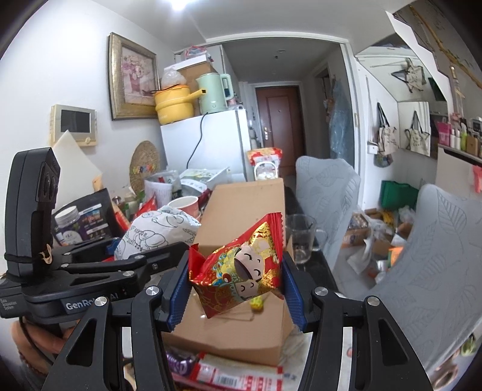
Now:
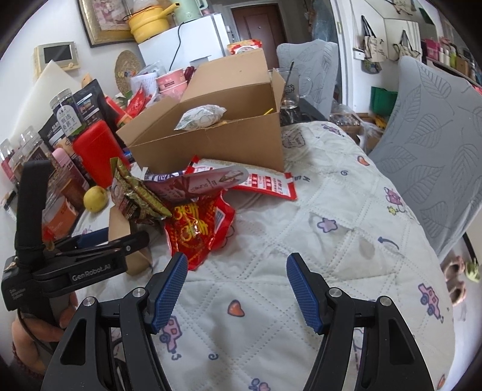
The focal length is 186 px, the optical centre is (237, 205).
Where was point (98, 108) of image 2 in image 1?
[107, 224]
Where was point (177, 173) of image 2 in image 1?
[185, 363]
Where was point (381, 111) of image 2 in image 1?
[390, 205]
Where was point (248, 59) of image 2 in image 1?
[266, 195]
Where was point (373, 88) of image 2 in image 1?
[383, 182]
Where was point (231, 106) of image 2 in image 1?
hidden
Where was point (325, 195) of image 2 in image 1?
out of view
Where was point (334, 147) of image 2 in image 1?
hidden
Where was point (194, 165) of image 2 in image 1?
[200, 362]
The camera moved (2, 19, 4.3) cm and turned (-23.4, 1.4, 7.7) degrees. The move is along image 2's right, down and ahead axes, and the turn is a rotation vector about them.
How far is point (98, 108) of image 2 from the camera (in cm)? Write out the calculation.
Match in image 1: (107, 224)
Lens distortion: too large to triangulate
Depth by eye ≈ 33.9 cm
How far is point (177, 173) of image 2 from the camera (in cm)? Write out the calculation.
Match in image 1: (185, 363)
Lens distortion: too large to triangulate
Depth by eye ≈ 23.1 cm
